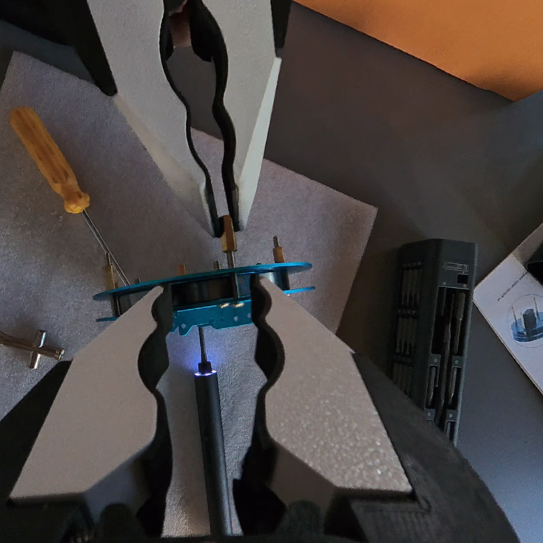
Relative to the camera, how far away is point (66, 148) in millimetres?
239

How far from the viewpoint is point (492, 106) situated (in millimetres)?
350

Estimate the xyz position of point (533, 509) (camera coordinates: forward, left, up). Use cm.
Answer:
(33.7, -23.0, -21.8)

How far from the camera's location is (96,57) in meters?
0.125

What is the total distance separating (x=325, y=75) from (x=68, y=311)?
0.261 metres

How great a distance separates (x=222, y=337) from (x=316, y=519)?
0.209 meters

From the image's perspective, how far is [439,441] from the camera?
74mm

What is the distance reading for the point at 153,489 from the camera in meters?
0.068

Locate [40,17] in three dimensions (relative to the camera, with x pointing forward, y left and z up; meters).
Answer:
(0.229, 0.149, 0.159)

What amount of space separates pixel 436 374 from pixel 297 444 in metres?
0.233

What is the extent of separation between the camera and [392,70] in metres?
0.323

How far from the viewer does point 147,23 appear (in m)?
0.128

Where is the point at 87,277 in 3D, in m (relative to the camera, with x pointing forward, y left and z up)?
(0.234, 0.130, -0.006)

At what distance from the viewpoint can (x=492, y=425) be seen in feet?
1.084

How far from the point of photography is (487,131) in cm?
34.7
